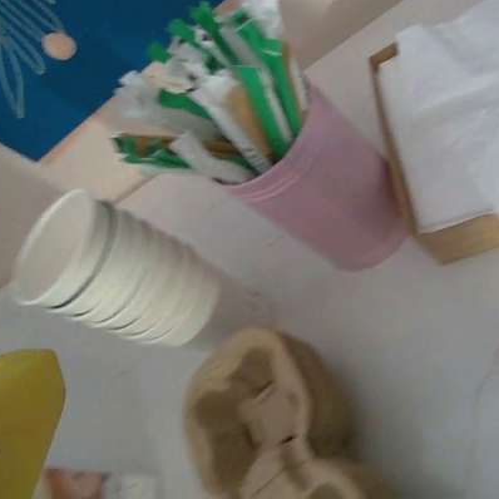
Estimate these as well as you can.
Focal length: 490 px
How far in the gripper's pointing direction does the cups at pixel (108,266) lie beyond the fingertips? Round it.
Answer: about 0.20 metres
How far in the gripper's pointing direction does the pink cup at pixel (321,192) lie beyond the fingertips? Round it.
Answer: about 0.25 metres
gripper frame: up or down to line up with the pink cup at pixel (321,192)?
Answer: down
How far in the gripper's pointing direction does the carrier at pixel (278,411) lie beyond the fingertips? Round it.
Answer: about 0.19 metres
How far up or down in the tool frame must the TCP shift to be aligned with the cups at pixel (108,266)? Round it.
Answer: down 0.12 metres
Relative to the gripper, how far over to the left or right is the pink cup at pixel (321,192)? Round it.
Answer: right 0.01 metres
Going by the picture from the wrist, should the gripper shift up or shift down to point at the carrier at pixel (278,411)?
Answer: down
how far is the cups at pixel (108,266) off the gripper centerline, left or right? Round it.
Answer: left 0.13 metres
